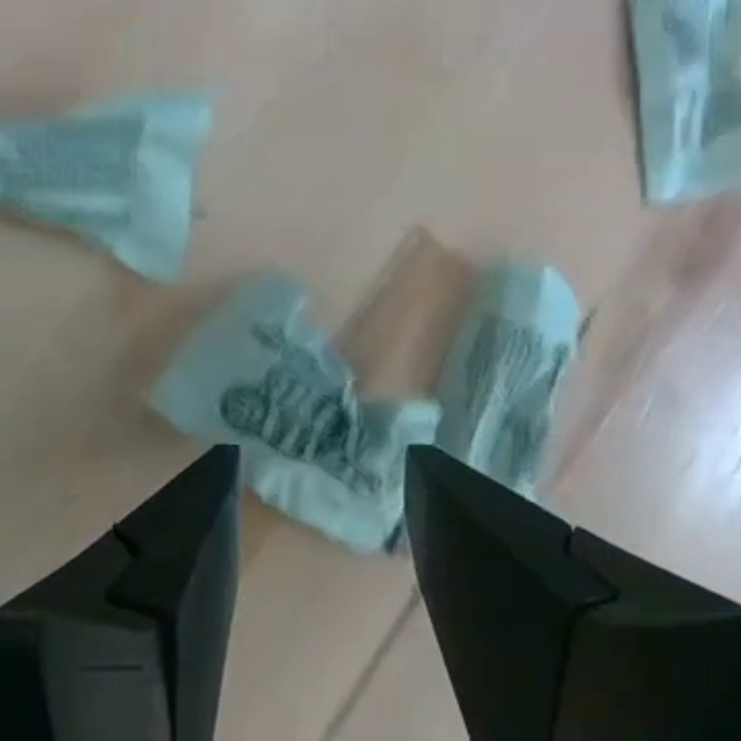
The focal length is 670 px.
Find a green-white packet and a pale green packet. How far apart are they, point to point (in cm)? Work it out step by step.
Green-white packet: at (513, 348), depth ≈ 13.3 cm
Pale green packet: at (258, 383), depth ≈ 11.2 cm
Offset in the image plane ≈ 5.1 cm
Depth offset = 13.3 − 11.2 = 2.1 cm
Total distance = √(offset in the image plane² + depth offset²) = √(5.1² + 2.1²) = 5.5 cm
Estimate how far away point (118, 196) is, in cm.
10.5
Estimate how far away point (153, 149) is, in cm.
10.5
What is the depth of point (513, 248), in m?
0.137
